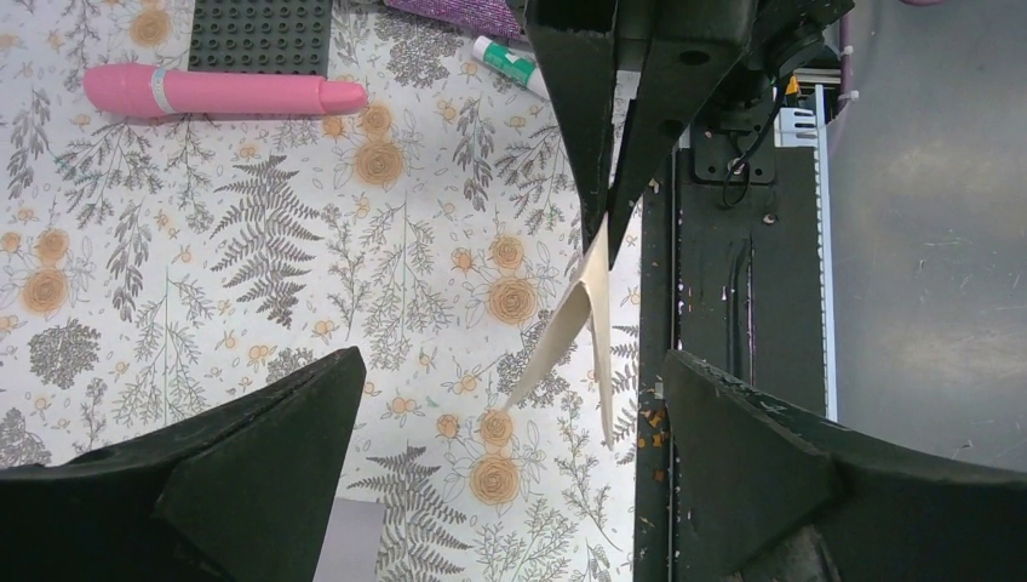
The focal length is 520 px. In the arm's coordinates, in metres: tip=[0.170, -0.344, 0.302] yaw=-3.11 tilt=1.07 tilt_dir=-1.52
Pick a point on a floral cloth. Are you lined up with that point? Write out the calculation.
Floral cloth: pixel (225, 247)
Spot straight below the gripper: (522, 388)
Gap right in the image: about -0.261 m
Gap up in the image: about 0.119 m
Image right, in the arm's axes = (cos(yaw), sin(yaw)) = (cos(-3.11), sin(-3.11)) = (-1.000, -0.032)
Image up, in the arm's axes = (-sin(yaw), cos(yaw)) = (0.032, -1.000)
Move = gap right * image right + gap up * image up = -0.261 * (-1.000, -0.032) + 0.119 * (0.032, -1.000) = (0.265, -0.111) m
Goal = tip + move = (0.170, -0.344) + (0.265, -0.111) = (0.435, -0.455) m
Distance to move = sqrt(0.265^2 + (-0.111)^2) = 0.287 m
Lined up (within 0.02 m)? 0.287 >= 0.02, so no
